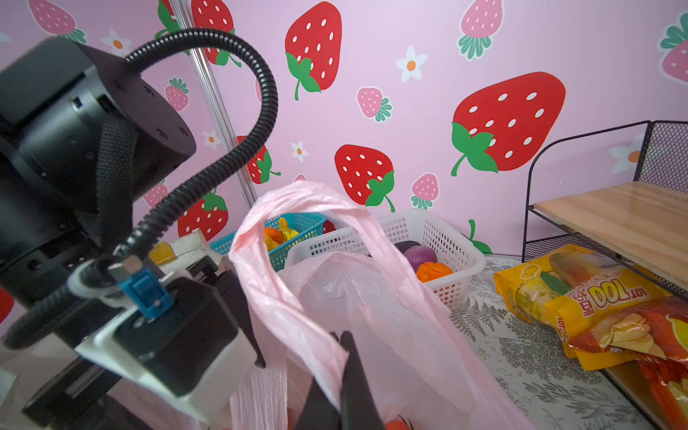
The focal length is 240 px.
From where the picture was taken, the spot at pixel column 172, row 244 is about 469 millimetres away.
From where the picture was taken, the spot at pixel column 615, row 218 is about 304 millimetres away.
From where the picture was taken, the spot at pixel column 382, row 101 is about 575 millimetres away.
